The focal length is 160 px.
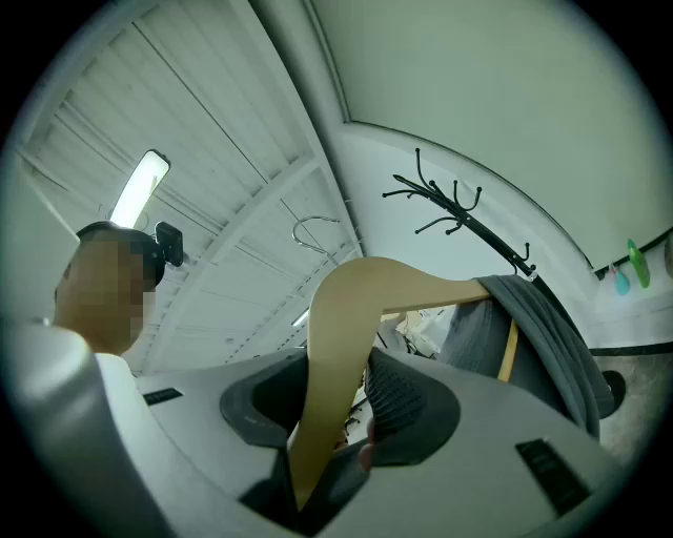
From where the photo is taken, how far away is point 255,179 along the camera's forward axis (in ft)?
4.221

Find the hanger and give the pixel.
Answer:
(353, 305)

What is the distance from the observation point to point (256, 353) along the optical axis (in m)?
3.282

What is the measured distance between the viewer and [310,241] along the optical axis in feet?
7.938

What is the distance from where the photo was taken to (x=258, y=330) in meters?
3.016

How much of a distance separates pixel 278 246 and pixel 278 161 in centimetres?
107.7

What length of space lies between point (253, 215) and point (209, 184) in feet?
1.582

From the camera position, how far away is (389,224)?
1712mm

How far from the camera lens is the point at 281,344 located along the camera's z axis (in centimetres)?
390.5

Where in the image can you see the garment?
(537, 327)

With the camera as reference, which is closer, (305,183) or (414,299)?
(414,299)

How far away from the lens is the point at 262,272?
2.163m

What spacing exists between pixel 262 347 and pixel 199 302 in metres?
2.163

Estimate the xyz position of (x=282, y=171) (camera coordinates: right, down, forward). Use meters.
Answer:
(-0.557, -0.956, 1.403)

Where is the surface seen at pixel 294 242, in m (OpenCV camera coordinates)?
(-0.618, -0.360, 2.219)

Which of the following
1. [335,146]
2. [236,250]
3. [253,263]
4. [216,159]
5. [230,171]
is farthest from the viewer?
[253,263]

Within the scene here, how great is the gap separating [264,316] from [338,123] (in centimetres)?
320.1

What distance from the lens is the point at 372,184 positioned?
54.29 inches

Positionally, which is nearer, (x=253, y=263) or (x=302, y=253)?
(x=253, y=263)
